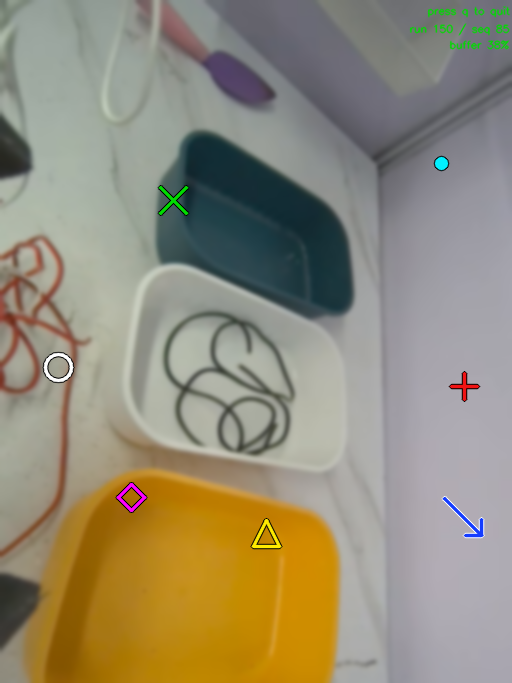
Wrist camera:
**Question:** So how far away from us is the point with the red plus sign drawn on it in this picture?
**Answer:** 583 mm

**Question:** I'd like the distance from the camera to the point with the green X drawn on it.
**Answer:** 408 mm

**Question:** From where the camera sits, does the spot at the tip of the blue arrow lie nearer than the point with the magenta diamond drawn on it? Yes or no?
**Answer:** no

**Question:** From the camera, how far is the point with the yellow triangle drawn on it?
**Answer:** 416 mm

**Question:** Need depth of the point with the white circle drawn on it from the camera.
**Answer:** 349 mm

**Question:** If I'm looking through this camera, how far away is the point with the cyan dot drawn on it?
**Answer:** 792 mm

